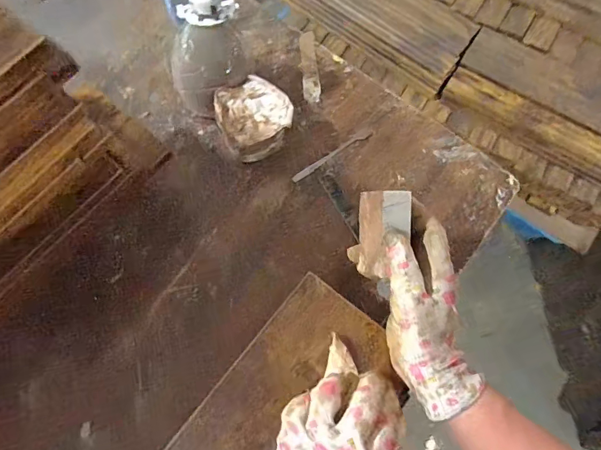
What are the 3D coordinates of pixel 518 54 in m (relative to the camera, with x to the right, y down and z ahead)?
(0.598, -0.468, 1.193)

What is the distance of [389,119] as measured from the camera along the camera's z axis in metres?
0.52

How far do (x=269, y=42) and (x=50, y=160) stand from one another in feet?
1.18

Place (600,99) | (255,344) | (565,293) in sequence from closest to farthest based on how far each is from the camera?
(255,344), (600,99), (565,293)

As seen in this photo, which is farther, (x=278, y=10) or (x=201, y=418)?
(x=278, y=10)

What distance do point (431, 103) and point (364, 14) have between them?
0.32m

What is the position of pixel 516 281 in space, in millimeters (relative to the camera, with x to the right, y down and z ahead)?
(669, 177, 1349)

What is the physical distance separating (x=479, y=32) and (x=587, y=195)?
53.1 centimetres

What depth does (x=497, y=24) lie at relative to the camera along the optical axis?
4.036 feet

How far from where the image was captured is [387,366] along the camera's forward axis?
1.172ft

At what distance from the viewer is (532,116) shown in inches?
45.51

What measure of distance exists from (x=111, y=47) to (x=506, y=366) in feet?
4.47

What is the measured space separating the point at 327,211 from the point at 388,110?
0.16m

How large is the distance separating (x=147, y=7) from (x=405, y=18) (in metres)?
0.88

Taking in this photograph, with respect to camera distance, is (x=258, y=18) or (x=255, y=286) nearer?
(x=255, y=286)

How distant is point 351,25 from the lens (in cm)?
124.4

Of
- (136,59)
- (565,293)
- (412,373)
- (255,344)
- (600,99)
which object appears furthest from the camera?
(565,293)

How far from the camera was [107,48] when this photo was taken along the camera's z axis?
52.1 centimetres

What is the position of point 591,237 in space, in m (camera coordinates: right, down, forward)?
(0.793, 0.033, 1.199)

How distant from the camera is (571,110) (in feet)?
3.79

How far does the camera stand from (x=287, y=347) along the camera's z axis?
1.178 ft

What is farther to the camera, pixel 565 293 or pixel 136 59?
pixel 565 293

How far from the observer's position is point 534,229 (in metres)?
1.27
